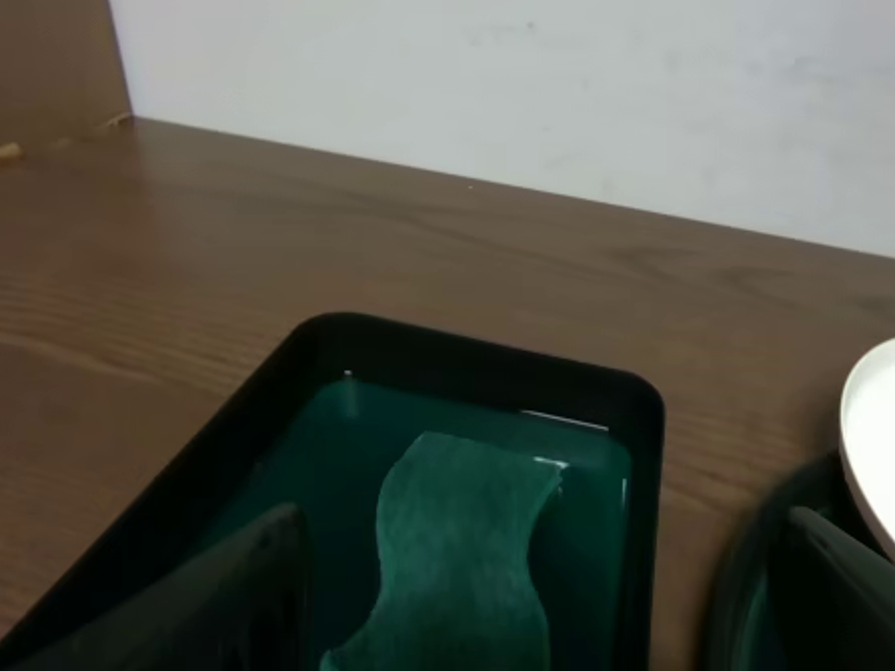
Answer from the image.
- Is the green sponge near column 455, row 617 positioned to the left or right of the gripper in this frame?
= left
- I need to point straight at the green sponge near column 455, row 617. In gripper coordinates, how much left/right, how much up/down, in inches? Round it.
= 1 to the left, then 5 down
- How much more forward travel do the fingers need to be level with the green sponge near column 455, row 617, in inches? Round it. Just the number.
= 3
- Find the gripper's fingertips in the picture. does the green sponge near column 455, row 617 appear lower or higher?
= lower
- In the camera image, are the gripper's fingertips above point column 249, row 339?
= no
